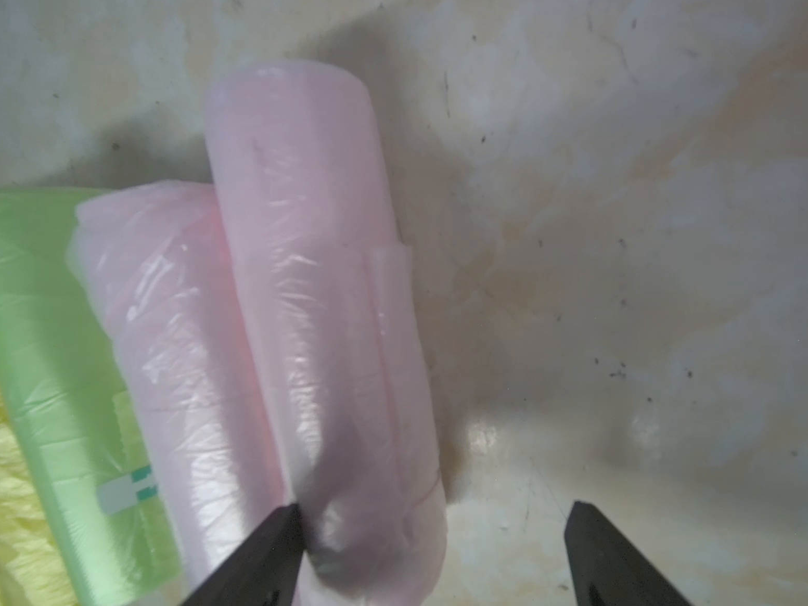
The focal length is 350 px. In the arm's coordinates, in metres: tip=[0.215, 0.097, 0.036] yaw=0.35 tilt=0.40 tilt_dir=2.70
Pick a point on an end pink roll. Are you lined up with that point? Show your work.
End pink roll: at (318, 306)
Going straight down, the gripper lands at: (441, 508)
Error right in the image ≈ -0.026 m
Error up in the image ≈ 0.054 m
Image right, in the arm's axes = (cos(yaw), sin(yaw)) = (cos(0.35), sin(0.35)) = (0.939, 0.343)
Image up, in the arm's axes = (-sin(yaw), cos(yaw)) = (-0.343, 0.939)
Move = error right × image right + error up × image up = -0.026 × (0.939, 0.343) + 0.054 × (-0.343, 0.939) = (-0.043, 0.042) m
Target = tip + move = (0.215, 0.097) + (-0.043, 0.042) = (0.172, 0.139) m
Length of the move = √((-0.043)² + 0.042²) = 0.060 m
Lined up (within 0.02 m)? 0.060 ≥ 0.02, so no
